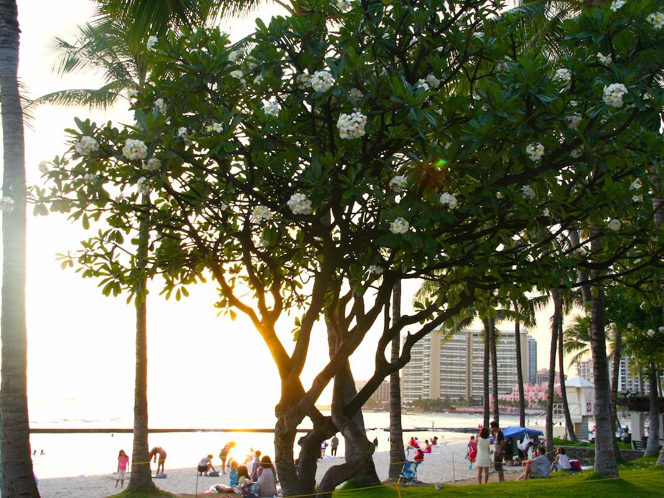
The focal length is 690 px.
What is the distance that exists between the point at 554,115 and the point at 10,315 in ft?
27.6

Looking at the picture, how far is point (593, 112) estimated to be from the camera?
625cm

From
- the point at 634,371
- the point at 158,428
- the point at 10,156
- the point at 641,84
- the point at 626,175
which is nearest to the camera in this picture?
the point at 641,84

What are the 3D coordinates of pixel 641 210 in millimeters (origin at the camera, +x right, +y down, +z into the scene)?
(3819, -480, 8469)

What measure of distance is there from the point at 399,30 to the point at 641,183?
326cm

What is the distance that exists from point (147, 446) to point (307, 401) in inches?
417

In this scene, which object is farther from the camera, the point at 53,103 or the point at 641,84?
the point at 53,103

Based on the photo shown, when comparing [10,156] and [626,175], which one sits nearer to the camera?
[626,175]

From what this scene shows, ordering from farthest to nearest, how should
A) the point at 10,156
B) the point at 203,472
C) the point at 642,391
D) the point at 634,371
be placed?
the point at 642,391
the point at 634,371
the point at 203,472
the point at 10,156

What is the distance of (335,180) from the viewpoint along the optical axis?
7000mm

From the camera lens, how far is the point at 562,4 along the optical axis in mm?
19223

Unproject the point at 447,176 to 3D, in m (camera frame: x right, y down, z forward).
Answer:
(1.17, -0.73, 6.97)

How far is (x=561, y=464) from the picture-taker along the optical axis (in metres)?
21.9

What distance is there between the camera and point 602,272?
1175cm

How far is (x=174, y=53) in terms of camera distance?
708 cm

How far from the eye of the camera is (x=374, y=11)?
745cm

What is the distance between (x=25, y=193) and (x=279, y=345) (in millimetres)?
3568

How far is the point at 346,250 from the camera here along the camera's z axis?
27.0ft

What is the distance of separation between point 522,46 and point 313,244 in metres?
3.87

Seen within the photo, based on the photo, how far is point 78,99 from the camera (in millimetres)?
19701

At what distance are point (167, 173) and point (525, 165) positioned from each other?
12.1 ft

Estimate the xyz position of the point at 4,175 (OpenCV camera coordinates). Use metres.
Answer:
(-5.10, -1.15, 10.85)

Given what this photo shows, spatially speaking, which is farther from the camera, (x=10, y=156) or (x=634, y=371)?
(x=634, y=371)
